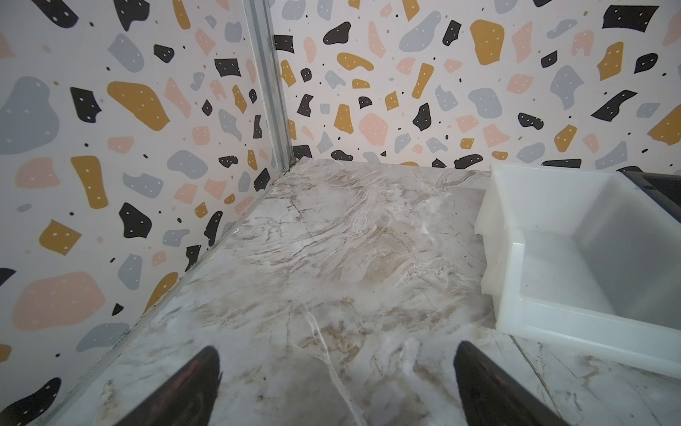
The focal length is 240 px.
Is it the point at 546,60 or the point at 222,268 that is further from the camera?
the point at 546,60

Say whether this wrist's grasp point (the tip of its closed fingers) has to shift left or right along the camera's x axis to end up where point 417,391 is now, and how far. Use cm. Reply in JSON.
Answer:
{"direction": "right", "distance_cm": 6.3}

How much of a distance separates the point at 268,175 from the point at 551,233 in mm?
487

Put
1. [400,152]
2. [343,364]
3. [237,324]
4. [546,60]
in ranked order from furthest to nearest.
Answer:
[400,152] → [546,60] → [237,324] → [343,364]

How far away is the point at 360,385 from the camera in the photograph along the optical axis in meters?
0.185

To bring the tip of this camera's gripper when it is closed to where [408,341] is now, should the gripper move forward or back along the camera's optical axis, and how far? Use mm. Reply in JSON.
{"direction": "forward", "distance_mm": 115}

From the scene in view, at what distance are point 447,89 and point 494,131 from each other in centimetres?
11.1

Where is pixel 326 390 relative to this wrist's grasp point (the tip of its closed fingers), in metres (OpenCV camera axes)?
(-0.006, 0.069, 0.090)

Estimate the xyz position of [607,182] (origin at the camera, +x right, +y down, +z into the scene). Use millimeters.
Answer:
(279, -40, 244)

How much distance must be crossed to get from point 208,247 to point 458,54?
1.619ft

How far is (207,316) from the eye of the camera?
24.2cm

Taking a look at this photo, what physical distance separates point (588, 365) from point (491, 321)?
6.7cm

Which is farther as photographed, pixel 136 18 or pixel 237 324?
pixel 136 18

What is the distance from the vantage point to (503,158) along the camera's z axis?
43.8 cm

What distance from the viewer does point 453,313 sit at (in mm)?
225

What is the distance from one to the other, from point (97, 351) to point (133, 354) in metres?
0.092

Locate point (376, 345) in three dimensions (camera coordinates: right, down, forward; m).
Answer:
(0.035, 0.099, 0.208)

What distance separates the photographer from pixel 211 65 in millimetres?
357

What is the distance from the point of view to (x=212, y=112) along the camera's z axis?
369 mm

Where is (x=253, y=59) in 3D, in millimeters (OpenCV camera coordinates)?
(-150, -279, 434)

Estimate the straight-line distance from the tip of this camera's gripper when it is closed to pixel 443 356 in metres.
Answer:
0.146

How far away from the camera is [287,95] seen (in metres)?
0.488

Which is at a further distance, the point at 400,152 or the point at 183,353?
the point at 400,152

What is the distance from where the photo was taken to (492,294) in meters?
0.226

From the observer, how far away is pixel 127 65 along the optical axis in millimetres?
260

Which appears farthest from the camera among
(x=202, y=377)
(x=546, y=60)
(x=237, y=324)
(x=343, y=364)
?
(x=546, y=60)

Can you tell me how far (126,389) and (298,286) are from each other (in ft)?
0.524
